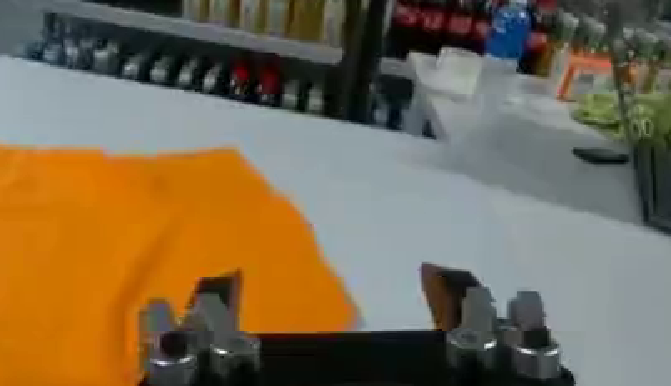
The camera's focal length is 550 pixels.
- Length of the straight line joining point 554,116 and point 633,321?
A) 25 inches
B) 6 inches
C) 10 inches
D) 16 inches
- A
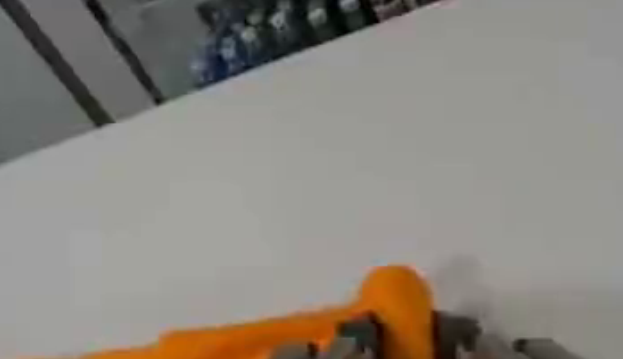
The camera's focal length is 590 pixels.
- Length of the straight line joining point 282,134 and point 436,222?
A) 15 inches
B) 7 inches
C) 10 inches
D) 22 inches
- B
